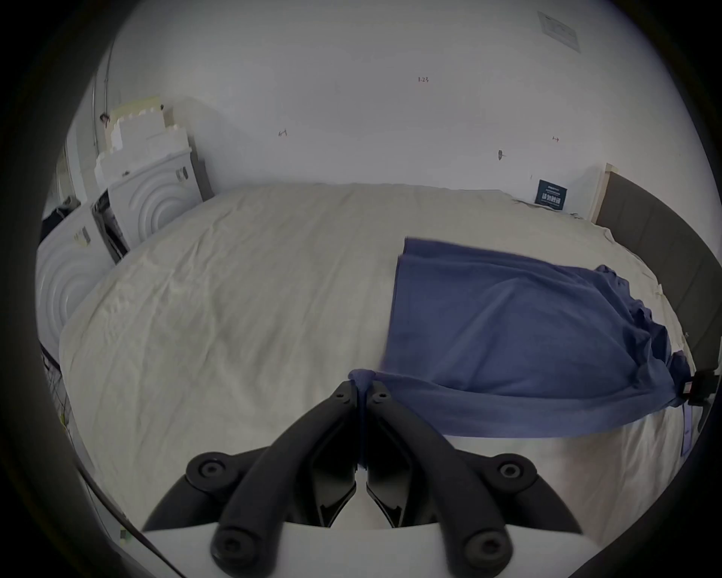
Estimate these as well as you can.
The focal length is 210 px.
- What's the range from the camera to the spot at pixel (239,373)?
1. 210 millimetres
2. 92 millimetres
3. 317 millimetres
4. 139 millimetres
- 1
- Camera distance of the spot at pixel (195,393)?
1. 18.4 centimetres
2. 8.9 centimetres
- 1
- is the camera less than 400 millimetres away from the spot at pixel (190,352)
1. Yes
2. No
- 1
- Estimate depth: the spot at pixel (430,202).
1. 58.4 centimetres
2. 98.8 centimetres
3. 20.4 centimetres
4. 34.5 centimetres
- 1
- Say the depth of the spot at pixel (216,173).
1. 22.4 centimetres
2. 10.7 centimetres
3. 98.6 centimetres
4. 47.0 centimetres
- 3
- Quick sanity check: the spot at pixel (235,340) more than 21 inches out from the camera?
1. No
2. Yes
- 1
